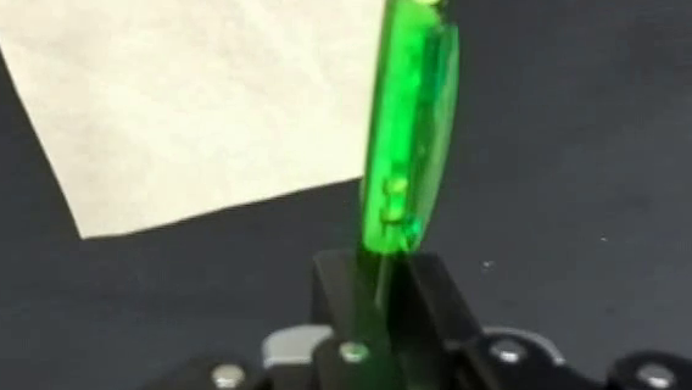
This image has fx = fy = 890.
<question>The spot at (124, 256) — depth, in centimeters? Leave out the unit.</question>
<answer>25.9</answer>
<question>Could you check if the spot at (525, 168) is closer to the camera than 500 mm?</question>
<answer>Yes.</answer>
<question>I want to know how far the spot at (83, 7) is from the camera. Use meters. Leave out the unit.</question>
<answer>0.218</answer>
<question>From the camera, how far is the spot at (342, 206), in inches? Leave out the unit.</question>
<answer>10.4</answer>
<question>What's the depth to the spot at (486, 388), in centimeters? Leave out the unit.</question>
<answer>12.3</answer>
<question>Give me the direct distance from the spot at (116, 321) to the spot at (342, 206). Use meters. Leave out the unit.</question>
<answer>0.079</answer>
